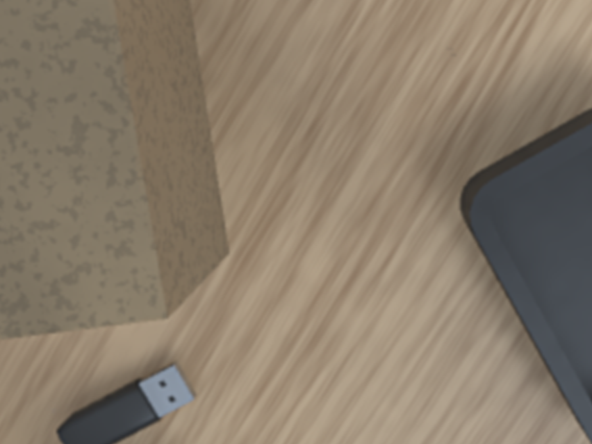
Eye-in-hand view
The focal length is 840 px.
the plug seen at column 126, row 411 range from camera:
25 cm
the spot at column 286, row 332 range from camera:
25 cm
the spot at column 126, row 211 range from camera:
17 cm
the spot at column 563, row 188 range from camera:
23 cm
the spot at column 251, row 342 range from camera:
25 cm
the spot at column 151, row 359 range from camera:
25 cm
